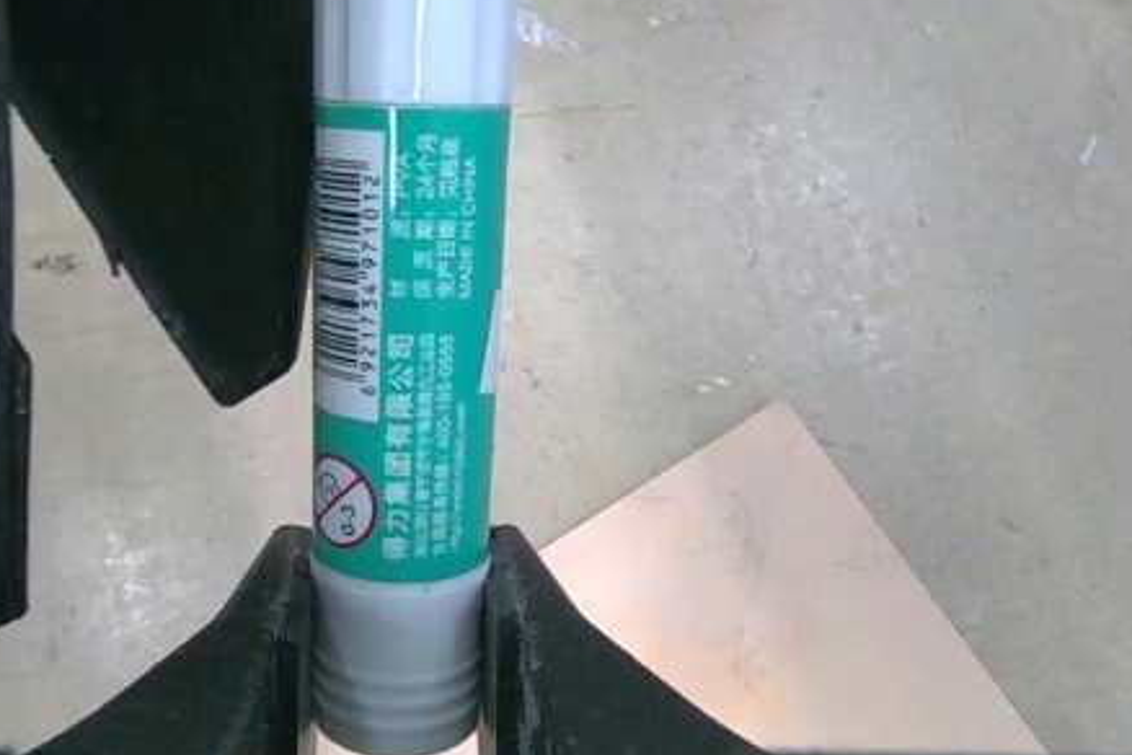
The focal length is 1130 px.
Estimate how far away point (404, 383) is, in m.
0.109
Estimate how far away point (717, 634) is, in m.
0.284
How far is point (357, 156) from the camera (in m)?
0.104
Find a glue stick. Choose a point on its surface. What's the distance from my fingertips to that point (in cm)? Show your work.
Where the fingertips would meet: at (399, 628), depth ≈ 14.8 cm
Glue stick: at (412, 24), depth ≈ 9.9 cm
Forward = object depth − fingertip depth = 9.9 − 14.8 = -4.9 cm
Right of the fingertips ≈ 0.2 cm
Down from the fingertips ≈ -6.2 cm
Distance = √(forward² + right² + down²) = √((-4.9)² + 0.2² + (-6.2)²) = 7.9 cm
